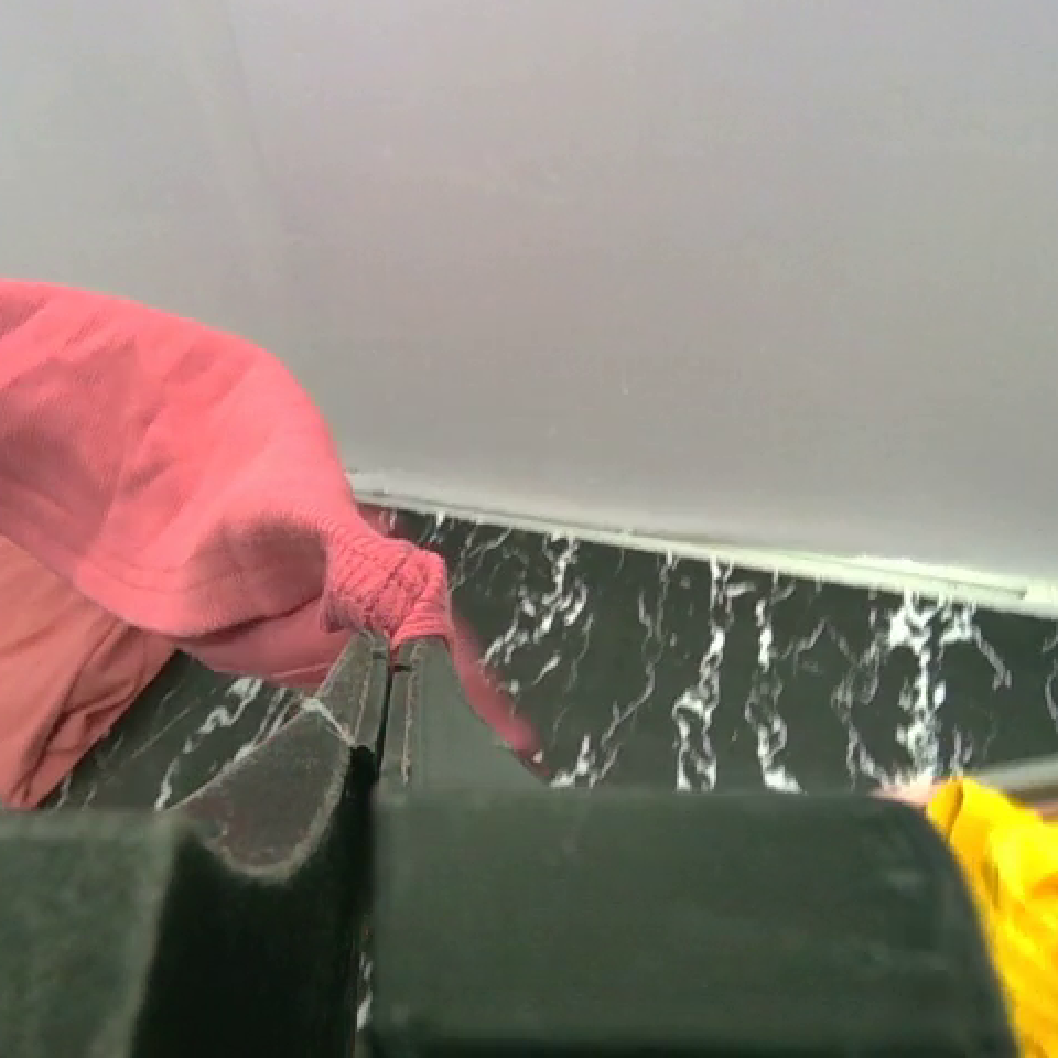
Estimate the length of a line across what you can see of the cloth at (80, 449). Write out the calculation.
True size ≈ 8.1 cm
Opposite edges: (33, 557), (145, 307)
Size in the image = √((145 - 33)² + (557 - 307)²) = 274 px
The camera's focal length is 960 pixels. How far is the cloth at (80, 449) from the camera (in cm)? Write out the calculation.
Distance from the camera = focal length · true size / size in the image = 960 · 8.1 / 274 = 28.4 cm
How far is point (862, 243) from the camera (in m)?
0.549
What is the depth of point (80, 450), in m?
0.268
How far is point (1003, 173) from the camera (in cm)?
49.5
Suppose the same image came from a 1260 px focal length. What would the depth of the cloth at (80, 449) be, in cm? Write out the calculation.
Distance from the camera = focal length · true size / size in the image = 1260 · 8.1 / 274 = 37.2 cm
